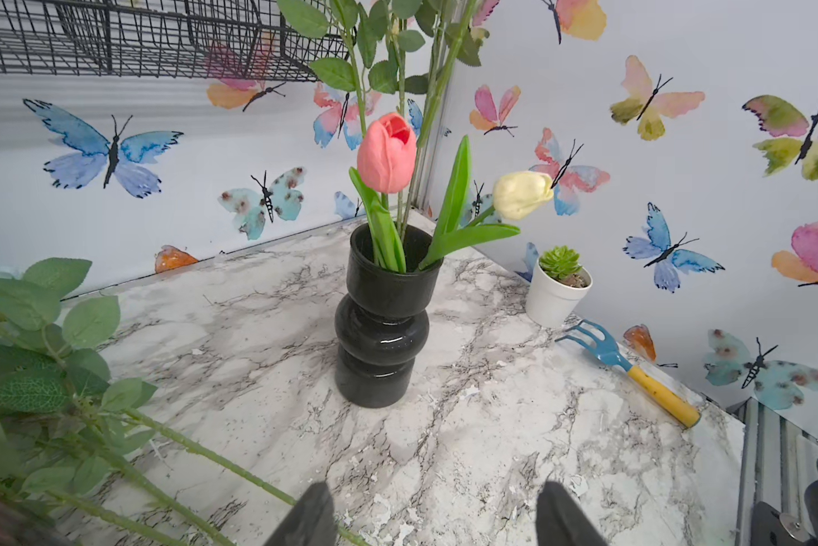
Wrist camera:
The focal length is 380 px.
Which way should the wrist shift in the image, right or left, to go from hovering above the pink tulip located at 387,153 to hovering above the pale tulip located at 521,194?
right
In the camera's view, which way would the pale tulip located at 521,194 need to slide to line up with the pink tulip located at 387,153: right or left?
left
